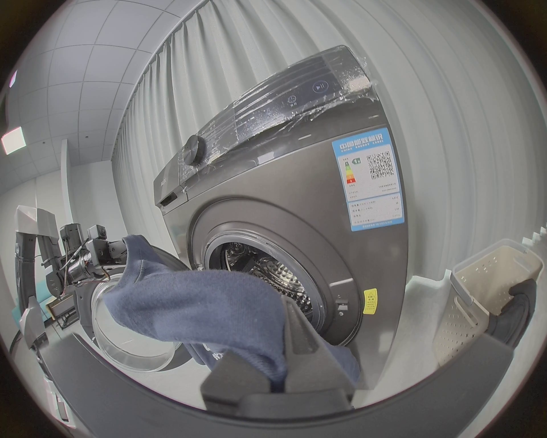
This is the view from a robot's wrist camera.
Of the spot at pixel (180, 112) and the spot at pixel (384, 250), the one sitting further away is the spot at pixel (180, 112).
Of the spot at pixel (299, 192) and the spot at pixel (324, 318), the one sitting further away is the spot at pixel (324, 318).
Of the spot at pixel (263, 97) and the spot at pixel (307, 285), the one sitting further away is the spot at pixel (307, 285).
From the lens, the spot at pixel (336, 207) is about 0.174 metres away.
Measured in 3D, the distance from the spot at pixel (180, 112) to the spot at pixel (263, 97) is 1.245 metres.
